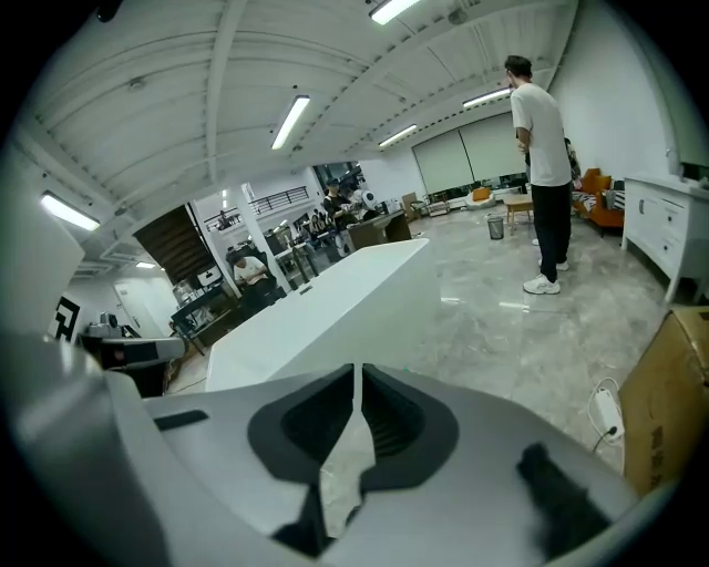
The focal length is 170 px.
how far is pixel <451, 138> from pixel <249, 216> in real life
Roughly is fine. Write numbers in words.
Six hundred eleven centimetres

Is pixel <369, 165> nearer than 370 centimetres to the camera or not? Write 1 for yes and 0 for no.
0

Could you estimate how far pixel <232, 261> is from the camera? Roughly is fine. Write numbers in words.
Two hundred fifty-five centimetres

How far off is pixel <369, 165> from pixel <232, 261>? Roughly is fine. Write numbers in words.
Six hundred six centimetres

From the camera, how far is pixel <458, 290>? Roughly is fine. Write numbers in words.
One hundred thirty-nine centimetres

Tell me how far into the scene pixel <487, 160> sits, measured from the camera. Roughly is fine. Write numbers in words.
Three hundred fifty-two centimetres

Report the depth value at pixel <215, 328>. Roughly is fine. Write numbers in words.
Two hundred fifty-nine centimetres

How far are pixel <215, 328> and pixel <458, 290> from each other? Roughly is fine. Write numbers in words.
Three hundred ninety-one centimetres

